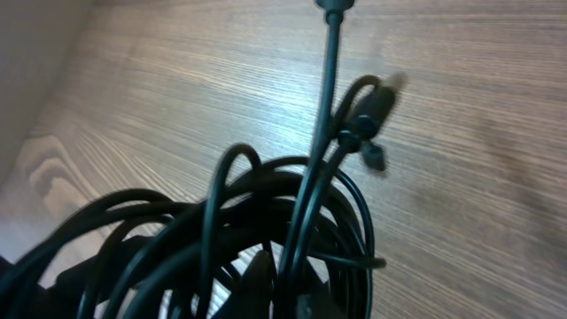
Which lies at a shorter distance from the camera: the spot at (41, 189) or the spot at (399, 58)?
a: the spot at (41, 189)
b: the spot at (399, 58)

b

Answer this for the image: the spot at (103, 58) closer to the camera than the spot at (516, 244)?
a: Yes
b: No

b

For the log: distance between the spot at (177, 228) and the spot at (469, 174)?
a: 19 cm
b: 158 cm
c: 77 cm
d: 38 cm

a

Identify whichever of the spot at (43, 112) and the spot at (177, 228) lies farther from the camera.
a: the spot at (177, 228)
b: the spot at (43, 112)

b

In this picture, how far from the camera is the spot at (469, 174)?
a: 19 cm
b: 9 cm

a

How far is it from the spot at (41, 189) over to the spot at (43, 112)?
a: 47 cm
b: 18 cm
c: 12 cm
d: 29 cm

b

